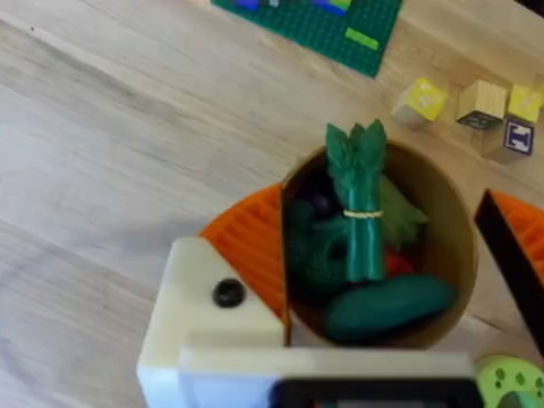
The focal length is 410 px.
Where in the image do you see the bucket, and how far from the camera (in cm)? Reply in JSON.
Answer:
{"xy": [445, 215], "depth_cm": 29.0}

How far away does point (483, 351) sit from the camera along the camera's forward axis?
0.365 metres

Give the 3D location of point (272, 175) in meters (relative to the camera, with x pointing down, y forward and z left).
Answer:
(-0.026, 0.372, -0.001)

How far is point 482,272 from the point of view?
15.14 inches

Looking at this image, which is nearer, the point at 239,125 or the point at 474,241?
the point at 474,241

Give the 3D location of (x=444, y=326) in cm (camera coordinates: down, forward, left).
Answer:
(8.1, 26.9, -11.4)

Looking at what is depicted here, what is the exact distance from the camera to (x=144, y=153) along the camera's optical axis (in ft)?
1.161

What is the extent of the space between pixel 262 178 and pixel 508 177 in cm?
25.4

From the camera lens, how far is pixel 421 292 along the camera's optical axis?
0.890 ft

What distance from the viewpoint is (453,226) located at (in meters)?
0.288

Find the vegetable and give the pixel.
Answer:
[358,204]

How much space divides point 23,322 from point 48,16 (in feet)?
0.849

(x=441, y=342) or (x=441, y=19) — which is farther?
(x=441, y=19)

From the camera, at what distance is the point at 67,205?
33.3 cm

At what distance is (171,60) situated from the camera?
1.243ft

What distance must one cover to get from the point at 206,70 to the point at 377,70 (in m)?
0.172

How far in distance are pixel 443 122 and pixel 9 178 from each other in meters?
0.398

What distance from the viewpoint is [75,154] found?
0.345 m

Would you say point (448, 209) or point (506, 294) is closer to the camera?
point (448, 209)
